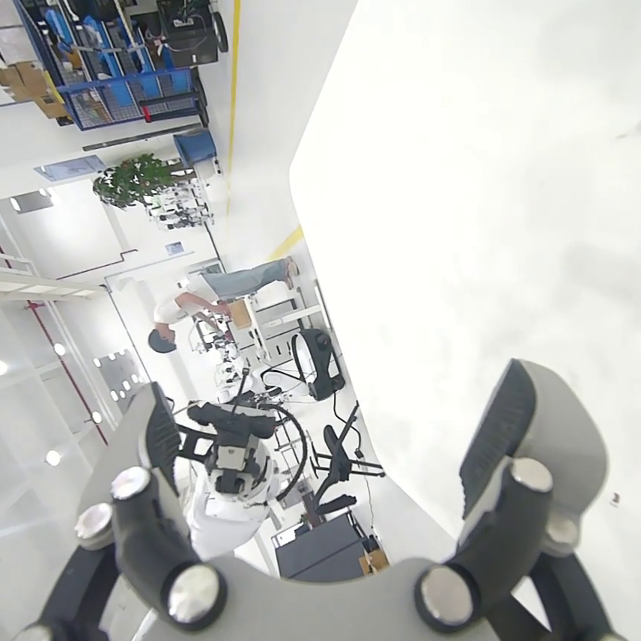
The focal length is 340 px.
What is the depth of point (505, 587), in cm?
6.1
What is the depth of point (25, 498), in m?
4.373
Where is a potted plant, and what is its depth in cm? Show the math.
Position in the image: (126, 184)
Edge pixels: (98, 198), (169, 166)
Span in pixels = √((169 - 98)² + (198 - 166)²) = 78 px
True span ≈ 113.6 cm
Distance from the camera = focal length · true span / span in pixels = 340 · 113.6 / 78 = 495.2 cm
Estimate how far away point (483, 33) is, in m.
0.184
